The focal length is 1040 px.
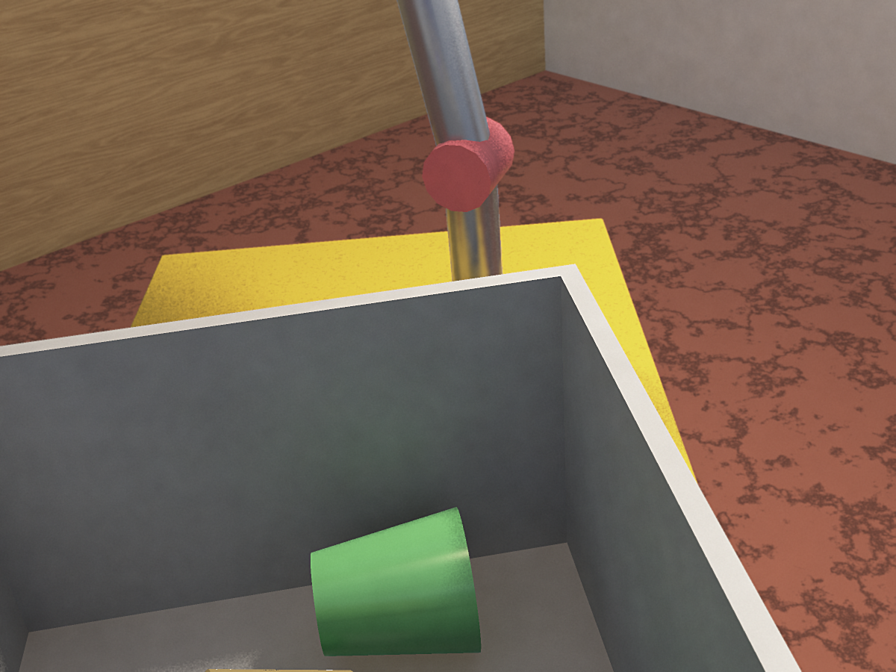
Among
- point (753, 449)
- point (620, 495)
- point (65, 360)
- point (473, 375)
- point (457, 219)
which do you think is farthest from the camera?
point (753, 449)

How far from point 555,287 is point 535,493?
16.0cm

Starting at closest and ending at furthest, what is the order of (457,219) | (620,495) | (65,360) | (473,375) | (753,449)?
(620,495), (65,360), (473,375), (457,219), (753,449)

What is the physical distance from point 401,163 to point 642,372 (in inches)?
95.00

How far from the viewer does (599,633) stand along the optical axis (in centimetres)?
66.7

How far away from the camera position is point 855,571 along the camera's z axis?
1664 mm

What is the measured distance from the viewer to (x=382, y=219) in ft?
9.54

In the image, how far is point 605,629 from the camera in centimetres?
64.6

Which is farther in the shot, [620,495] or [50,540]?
[50,540]

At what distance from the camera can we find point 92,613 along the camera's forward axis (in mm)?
707

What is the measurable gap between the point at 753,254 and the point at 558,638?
81.29 inches

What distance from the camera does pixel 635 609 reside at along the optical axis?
55.9 centimetres

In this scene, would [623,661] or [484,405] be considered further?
[484,405]

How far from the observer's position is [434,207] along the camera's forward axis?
294.6 centimetres

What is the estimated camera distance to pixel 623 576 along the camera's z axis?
57.6cm

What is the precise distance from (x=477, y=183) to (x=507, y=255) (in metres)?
0.32

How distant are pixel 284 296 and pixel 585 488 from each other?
0.53 meters

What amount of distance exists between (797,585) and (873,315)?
87.2 cm

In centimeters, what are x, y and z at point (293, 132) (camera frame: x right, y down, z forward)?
(-48.6, -64.1, 327.1)

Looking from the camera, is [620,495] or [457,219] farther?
[457,219]

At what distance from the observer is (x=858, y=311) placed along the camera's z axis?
2.31 meters

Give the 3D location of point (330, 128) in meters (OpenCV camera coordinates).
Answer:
(-0.380, -0.670, 3.357)

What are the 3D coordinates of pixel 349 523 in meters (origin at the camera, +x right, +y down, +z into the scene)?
(-0.066, 0.127, 0.700)
